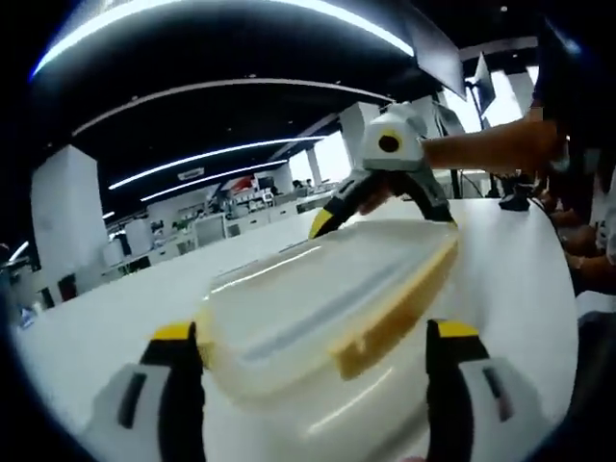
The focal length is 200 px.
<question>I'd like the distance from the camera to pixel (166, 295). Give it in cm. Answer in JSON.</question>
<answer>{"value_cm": 35.7}</answer>
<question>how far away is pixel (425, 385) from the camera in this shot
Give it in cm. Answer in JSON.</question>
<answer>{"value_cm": 8.7}</answer>
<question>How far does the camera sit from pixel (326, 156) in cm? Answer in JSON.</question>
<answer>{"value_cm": 522.4}</answer>
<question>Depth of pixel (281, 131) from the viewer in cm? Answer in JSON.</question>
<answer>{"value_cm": 459.2}</answer>
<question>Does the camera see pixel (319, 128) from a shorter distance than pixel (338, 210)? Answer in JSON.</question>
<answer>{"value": false}</answer>
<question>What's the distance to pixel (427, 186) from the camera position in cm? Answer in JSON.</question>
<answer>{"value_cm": 20.5}</answer>
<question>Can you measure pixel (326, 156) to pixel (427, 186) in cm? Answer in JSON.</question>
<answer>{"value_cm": 538.6}</answer>
